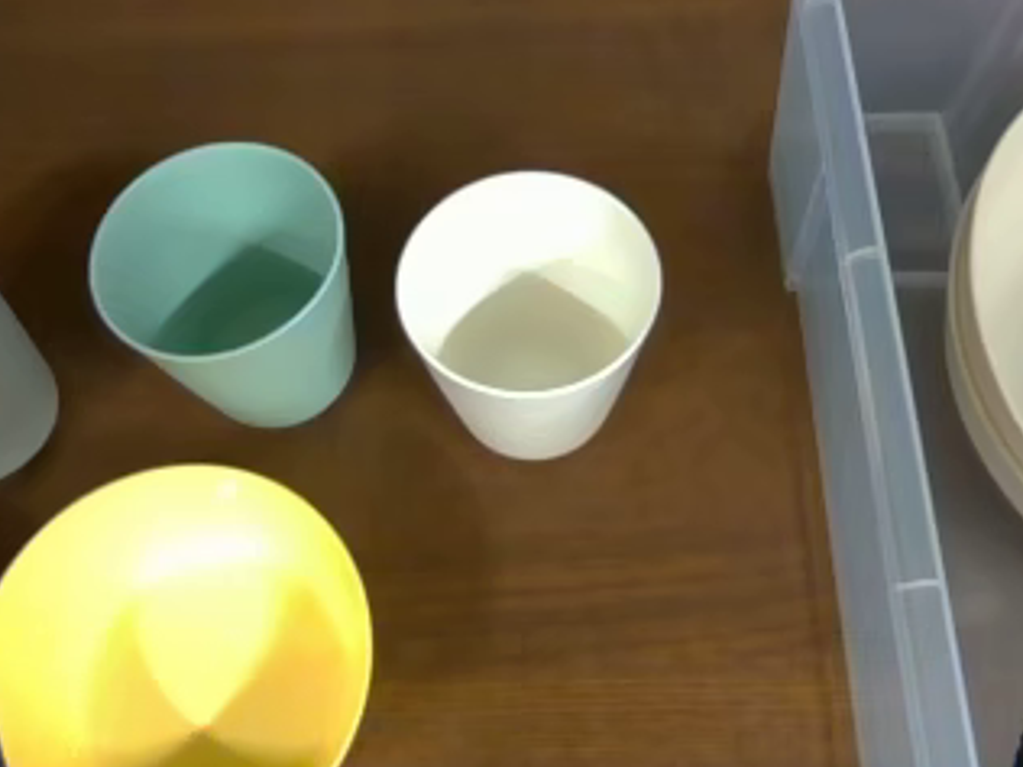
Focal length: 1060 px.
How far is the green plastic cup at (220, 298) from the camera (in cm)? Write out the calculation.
True size ≈ 8.7 cm
Opposite edges: (208, 148), (231, 415)
Apparent size = √((231 - 208)² + (415 - 148)²) = 268 px
Depth = focal length · true size / apparent size = 1060 · 8.7 / 268 = 34.4 cm
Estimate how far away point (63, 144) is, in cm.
44.1
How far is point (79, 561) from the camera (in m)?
0.332
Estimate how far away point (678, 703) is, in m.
0.341
